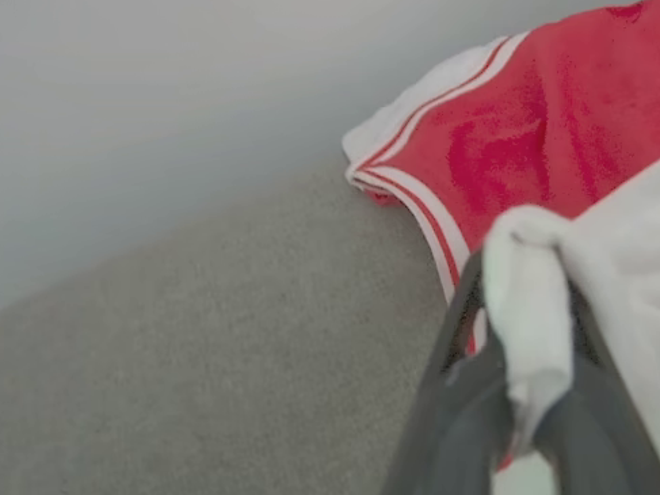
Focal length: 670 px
**Checking: how far is pixel (x=355, y=281) from my camera right now? (Unit: mm) Leave out the unit.**
309

**Determine the distance from pixel (x=227, y=299) to pixel (x=152, y=361). (Unit: mm) Leave out the unit.**
41

**Would pixel (x=111, y=288) be more than 300 millimetres from the camera in this shot?**
Yes.

**Pixel (x=57, y=338) — depth? (Unit: mm) Leave out the unit.**
366

**Does pixel (x=64, y=3) appear closer to the camera than pixel (x=282, y=483) in this picture?**
No.

**what depth is pixel (x=152, y=361) at
(Unit: mm) Leave out the unit.**
336

